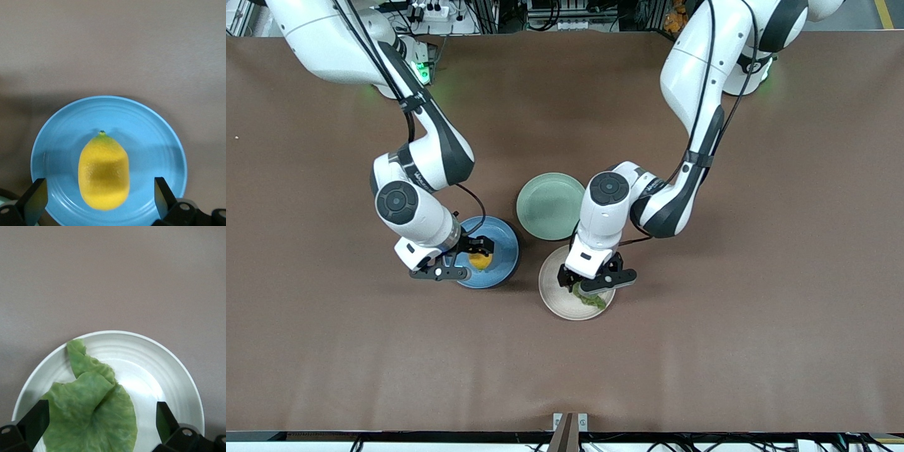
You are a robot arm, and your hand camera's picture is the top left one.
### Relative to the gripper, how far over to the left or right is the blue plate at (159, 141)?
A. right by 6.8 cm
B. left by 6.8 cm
A

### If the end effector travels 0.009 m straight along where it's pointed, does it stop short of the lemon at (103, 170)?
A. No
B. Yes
B

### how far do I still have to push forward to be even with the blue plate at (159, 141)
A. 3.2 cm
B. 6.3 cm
B

